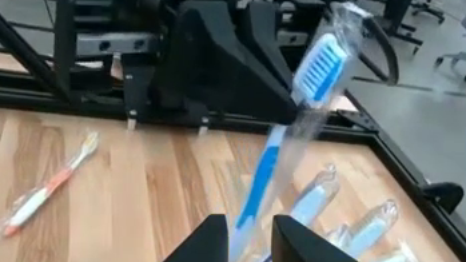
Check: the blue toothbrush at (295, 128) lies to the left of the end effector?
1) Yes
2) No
2) No
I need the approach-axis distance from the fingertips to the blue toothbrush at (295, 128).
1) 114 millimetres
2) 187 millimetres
1) 114 millimetres
